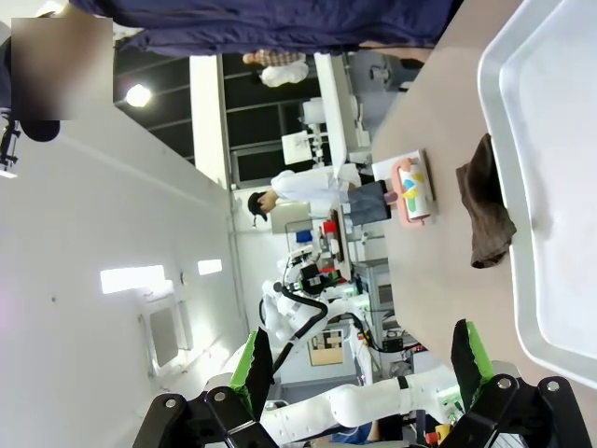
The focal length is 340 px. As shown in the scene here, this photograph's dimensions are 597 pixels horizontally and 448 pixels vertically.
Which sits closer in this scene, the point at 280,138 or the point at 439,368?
the point at 439,368

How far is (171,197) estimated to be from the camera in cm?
366.5

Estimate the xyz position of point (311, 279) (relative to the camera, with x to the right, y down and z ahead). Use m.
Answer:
(0.050, 0.129, 0.964)

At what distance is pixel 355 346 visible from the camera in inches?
105.99

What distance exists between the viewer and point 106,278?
223.7cm

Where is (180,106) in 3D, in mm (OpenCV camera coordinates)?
(-2049, -2308, 5659)

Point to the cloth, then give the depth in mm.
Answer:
[487, 200], 361 mm

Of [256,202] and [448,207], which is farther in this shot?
[256,202]

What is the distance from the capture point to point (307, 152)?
17.239 feet

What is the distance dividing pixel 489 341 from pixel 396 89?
81.98 inches

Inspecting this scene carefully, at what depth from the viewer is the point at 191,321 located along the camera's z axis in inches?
144.50

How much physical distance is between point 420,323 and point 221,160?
5.630 m

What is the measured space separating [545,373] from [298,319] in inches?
28.72

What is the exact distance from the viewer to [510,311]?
38.0cm

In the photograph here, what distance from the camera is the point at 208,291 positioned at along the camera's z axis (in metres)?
4.420

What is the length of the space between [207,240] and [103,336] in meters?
2.778

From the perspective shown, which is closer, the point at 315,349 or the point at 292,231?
the point at 315,349

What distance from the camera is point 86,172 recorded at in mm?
2125
